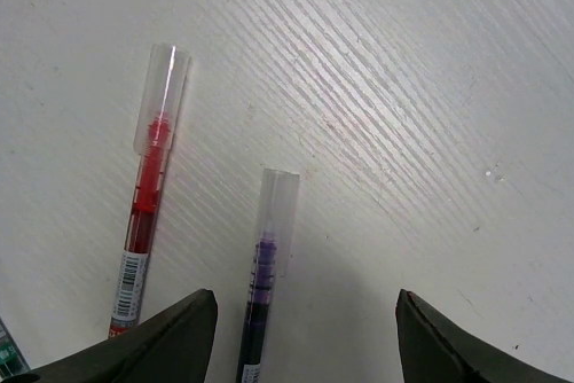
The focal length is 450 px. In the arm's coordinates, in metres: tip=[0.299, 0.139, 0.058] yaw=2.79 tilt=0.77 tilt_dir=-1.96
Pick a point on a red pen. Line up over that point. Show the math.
Red pen: at (165, 78)
Going straight down, the gripper lands at: (306, 278)
Error right in the picture ≈ -0.056 m
Error up in the picture ≈ 0.082 m
Picture right, in the arm's axes = (cos(yaw), sin(yaw)) = (cos(2.79), sin(2.79)) = (-0.939, 0.344)
Picture up, in the arm's axes = (-sin(yaw), cos(yaw)) = (-0.344, -0.939)
Move = error right × picture right + error up × picture up = -0.056 × (-0.939, 0.344) + 0.082 × (-0.344, -0.939) = (0.024, -0.096) m
New position = tip + move = (0.299, 0.139) + (0.024, -0.096) = (0.323, 0.043) m
Length of the move = √(0.024² + (-0.096)²) = 0.099 m
Already lined up (within 0.02 m)? 0.099 ≥ 0.02, so no
